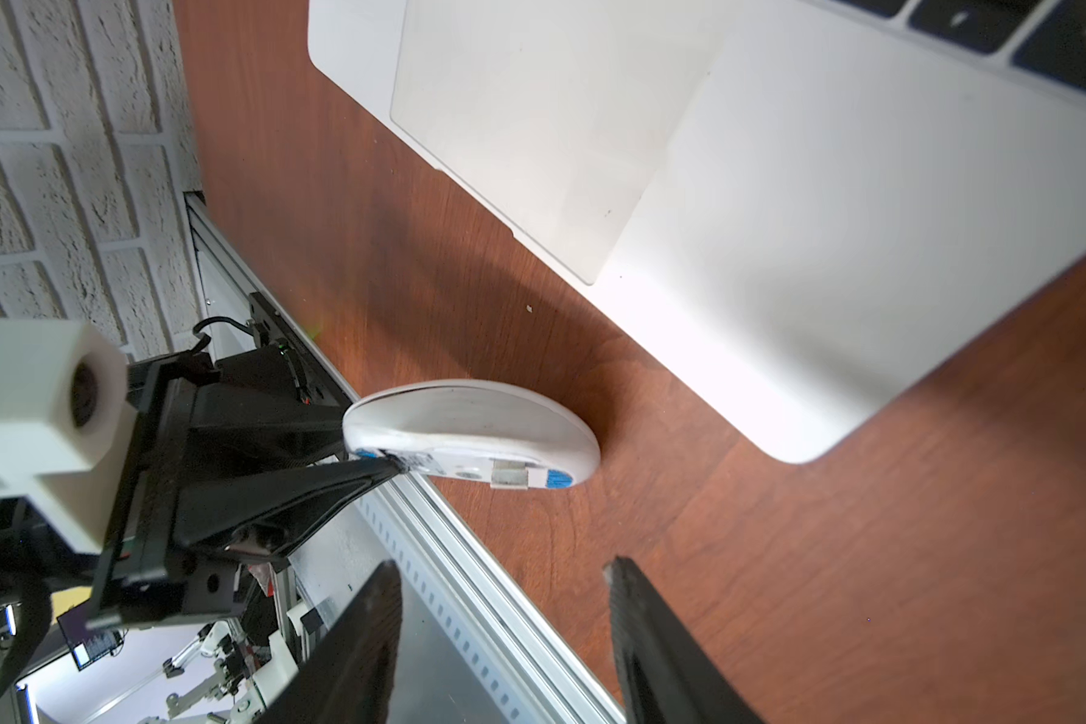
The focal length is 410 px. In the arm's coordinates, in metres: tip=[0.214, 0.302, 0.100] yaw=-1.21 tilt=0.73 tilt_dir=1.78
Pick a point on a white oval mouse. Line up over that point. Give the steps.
White oval mouse: pixel (458, 428)
Going straight down, the gripper lands at: (669, 426)
Offset right in the image: about -0.057 m
Offset up in the image: about 0.002 m
Image right, in the arm's axes = (cos(yaw), sin(yaw)) = (cos(-1.21), sin(-1.21)) = (0.353, -0.936)
Image up, in the arm's axes = (-sin(yaw), cos(yaw)) = (0.936, 0.353)
Move = offset right * image right + offset up * image up = -0.057 * (0.353, -0.936) + 0.002 * (0.936, 0.353) = (-0.018, 0.054) m
Goal = tip + move = (0.214, 0.302) + (-0.018, 0.054) = (0.196, 0.356) m
Distance to move = sqrt((-0.018)^2 + 0.054^2) = 0.057 m
Lined up to begin with (within 0.02 m)? 0.057 >= 0.02, so no
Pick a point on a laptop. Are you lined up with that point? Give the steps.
Laptop: pixel (856, 179)
Going straight down, the gripper lands at: (669, 426)
Offset right in the image: about 0.039 m
Offset up in the image: about 0.083 m
Image right, in the arm's axes = (cos(yaw), sin(yaw)) = (cos(-1.21), sin(-1.21)) = (0.353, -0.936)
Image up, in the arm's axes = (-sin(yaw), cos(yaw)) = (0.936, 0.353)
Move = offset right * image right + offset up * image up = 0.039 * (0.353, -0.936) + 0.083 * (0.936, 0.353) = (0.091, -0.007) m
Goal = tip + move = (0.214, 0.302) + (0.091, -0.007) = (0.305, 0.295) m
Distance to move = sqrt(0.091^2 + (-0.007)^2) = 0.091 m
Lined up (within 0.02 m)? 0.091 >= 0.02, so no
